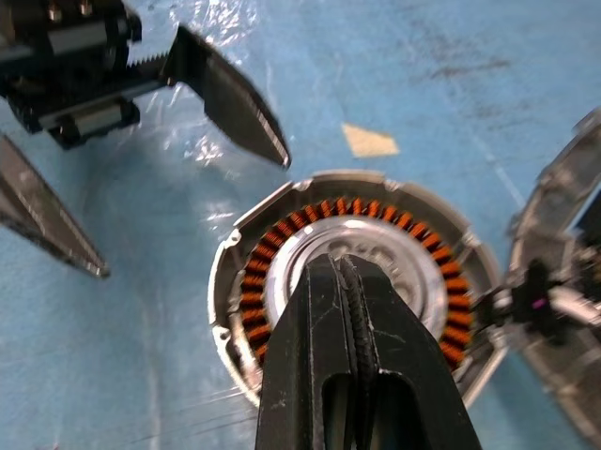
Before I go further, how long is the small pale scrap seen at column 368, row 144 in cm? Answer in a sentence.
Based on the photo, the length of the small pale scrap seen at column 368, row 144 is estimated at 2.9 cm.
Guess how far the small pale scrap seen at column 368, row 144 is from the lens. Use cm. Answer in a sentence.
The small pale scrap seen at column 368, row 144 appears at a camera distance of 20.1 cm.
